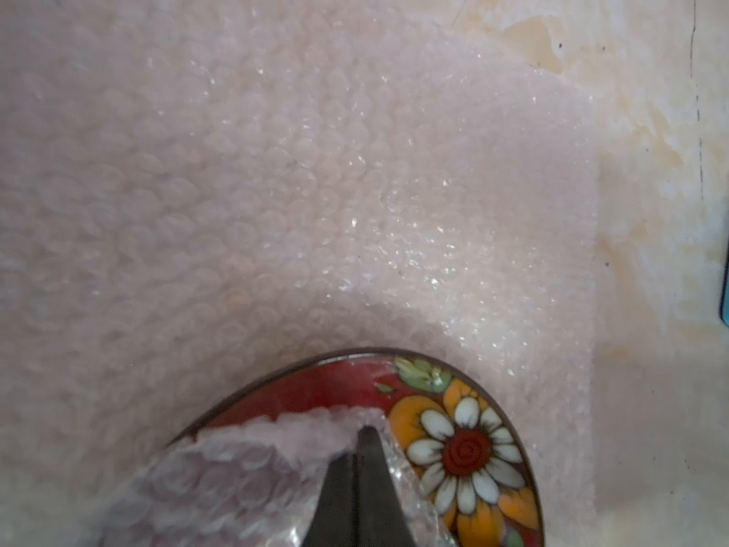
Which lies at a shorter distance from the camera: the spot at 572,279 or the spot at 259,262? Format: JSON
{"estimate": "spot at 259,262"}
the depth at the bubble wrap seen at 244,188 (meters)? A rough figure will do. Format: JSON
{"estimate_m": 0.10}
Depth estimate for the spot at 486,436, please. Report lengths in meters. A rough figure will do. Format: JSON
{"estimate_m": 0.12}
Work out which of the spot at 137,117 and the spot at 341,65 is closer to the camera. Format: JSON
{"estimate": "spot at 137,117"}
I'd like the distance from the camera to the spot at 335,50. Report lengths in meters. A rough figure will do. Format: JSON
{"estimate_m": 0.12}
